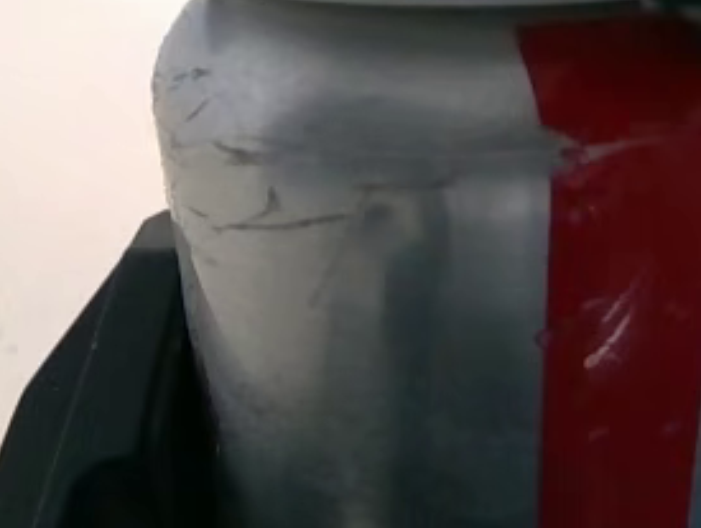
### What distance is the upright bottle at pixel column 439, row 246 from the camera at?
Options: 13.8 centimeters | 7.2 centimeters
7.2 centimeters

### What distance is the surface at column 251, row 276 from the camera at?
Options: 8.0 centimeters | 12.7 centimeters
8.0 centimeters

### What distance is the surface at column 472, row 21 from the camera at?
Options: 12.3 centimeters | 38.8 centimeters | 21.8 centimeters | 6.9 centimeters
6.9 centimeters

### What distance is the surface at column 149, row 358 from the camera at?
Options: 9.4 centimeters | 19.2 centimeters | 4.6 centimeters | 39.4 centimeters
9.4 centimeters

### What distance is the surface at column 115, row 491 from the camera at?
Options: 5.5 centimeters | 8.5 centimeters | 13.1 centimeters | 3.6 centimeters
8.5 centimeters

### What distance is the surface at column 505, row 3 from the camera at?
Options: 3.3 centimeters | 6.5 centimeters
6.5 centimeters

